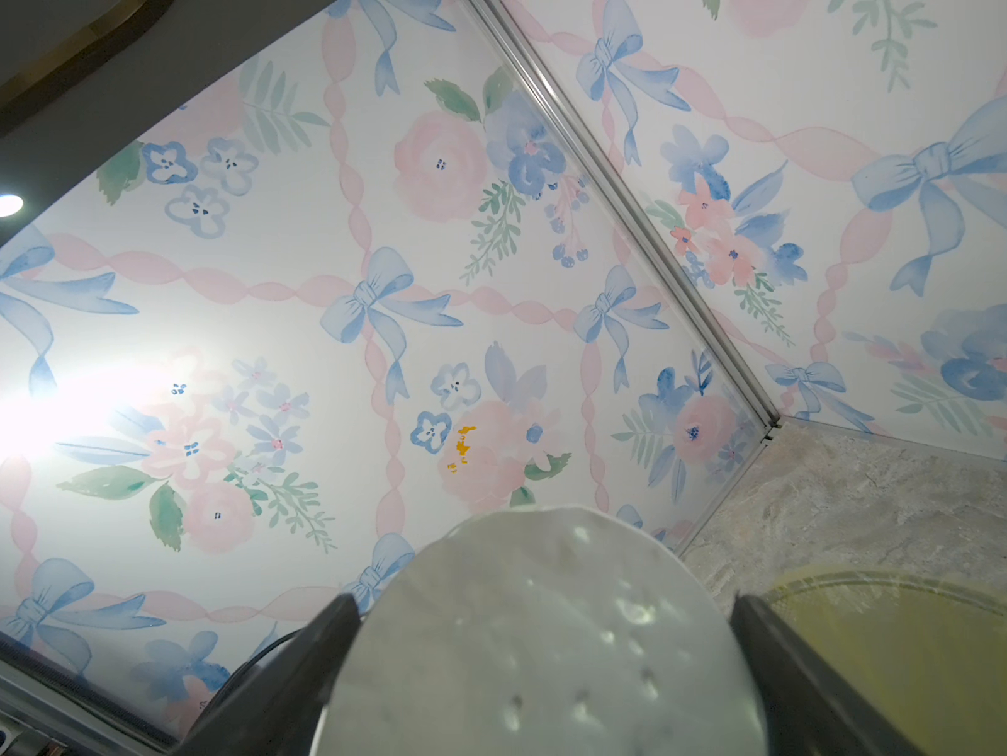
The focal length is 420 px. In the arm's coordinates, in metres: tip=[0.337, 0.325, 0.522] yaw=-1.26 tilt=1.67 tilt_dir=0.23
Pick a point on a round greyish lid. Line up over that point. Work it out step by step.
Round greyish lid: pixel (576, 665)
Going straight down, the gripper lands at: (559, 619)
Error right in the image ≈ 0.009 m
Error up in the image ≈ -0.019 m
Image right, in the arm's axes = (cos(yaw), sin(yaw)) = (cos(-1.26), sin(-1.26)) = (0.306, -0.952)
Image up, in the arm's axes = (-sin(yaw), cos(yaw)) = (0.952, 0.306)
Move = error right × image right + error up × image up = 0.009 × (0.306, -0.952) + (-0.019) × (0.952, 0.306) = (-0.015, -0.014) m
Target = tip + move = (0.337, 0.325) + (-0.015, -0.014) = (0.322, 0.311) m
Distance to move = √((-0.015)² + (-0.014)²) = 0.021 m
Lined up before moving (within 0.02 m)? 0.021 ≥ 0.02, so no
